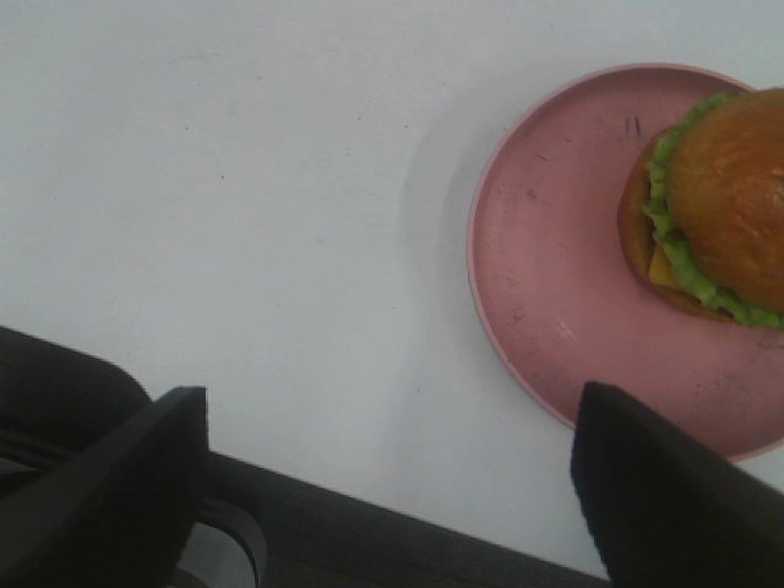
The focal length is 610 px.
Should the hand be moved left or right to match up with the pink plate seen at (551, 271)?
right

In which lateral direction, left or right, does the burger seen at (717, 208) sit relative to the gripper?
right

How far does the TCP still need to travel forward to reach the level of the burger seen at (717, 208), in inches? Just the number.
5.5

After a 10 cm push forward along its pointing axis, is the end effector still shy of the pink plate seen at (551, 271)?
yes

